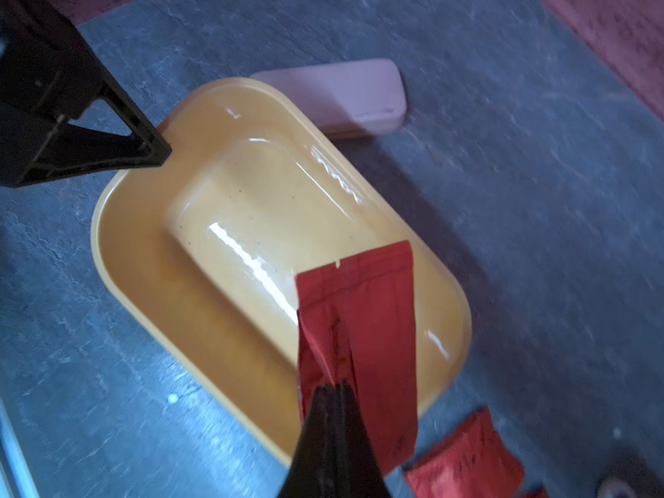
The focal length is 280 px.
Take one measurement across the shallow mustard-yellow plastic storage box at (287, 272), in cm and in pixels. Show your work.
Actual size ≈ 16.2 cm
Opposite edges: (188, 369), (373, 188)
Size in pixels = √((373 - 188)² + (369 - 188)²) = 259 px
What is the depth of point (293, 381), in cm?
23.8
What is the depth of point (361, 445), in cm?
6.9
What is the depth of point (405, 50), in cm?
33.6
